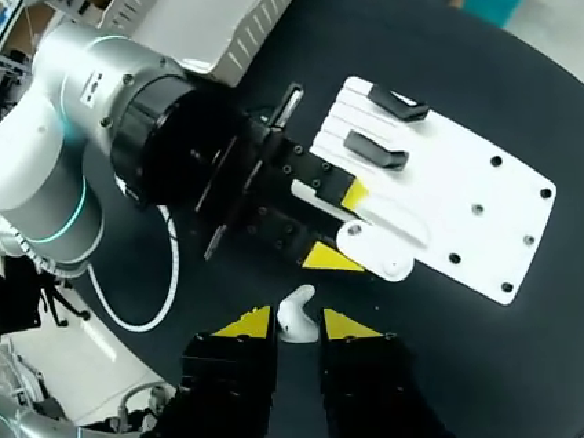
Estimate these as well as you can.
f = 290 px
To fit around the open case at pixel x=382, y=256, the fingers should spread 2.4 centimetres.
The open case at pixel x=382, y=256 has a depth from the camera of 16.1 centimetres.
